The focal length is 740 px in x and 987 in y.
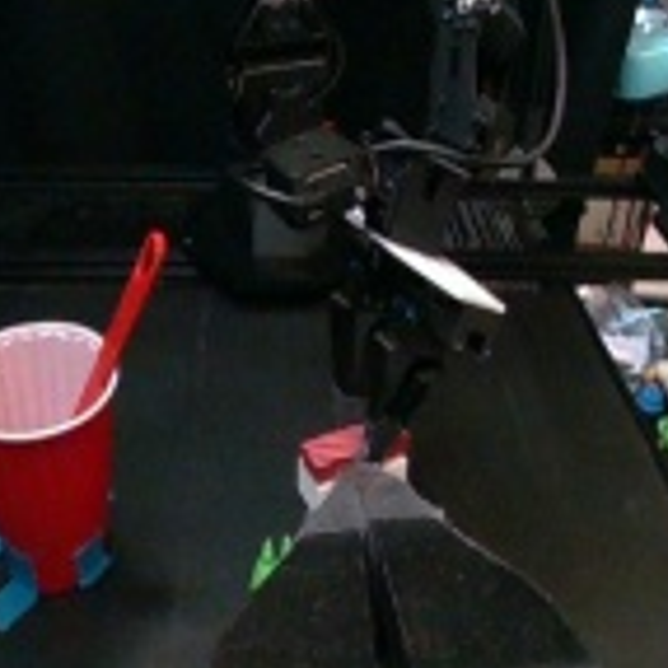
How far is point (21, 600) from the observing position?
45.5 cm

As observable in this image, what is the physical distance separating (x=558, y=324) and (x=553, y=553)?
24.6cm

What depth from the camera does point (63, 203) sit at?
819 millimetres

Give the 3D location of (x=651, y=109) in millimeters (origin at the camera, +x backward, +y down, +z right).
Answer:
(-899, -205, 388)

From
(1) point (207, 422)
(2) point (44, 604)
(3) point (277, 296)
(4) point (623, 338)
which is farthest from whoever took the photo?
(4) point (623, 338)

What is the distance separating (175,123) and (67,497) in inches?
19.05

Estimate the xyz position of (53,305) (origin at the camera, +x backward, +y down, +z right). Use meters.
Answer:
(-0.690, -0.019, -0.262)

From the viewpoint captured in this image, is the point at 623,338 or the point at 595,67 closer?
the point at 595,67

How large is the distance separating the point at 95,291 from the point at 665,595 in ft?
1.75

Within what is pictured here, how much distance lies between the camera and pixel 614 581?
496 millimetres

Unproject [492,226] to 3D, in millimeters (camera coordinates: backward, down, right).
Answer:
(-826, -89, 178)

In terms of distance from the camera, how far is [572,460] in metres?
0.58

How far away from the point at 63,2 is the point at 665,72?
2.288 feet

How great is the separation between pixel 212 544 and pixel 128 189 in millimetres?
436

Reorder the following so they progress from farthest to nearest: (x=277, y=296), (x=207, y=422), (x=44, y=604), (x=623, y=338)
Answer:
(x=623, y=338)
(x=277, y=296)
(x=207, y=422)
(x=44, y=604)

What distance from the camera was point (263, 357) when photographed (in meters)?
0.65

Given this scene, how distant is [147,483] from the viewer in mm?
536

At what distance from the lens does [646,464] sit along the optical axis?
58.3 cm

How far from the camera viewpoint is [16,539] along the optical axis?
1.437 ft

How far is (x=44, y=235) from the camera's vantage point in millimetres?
767

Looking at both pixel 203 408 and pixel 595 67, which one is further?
pixel 595 67

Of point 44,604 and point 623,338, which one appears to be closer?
point 44,604

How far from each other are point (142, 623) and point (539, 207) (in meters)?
0.59
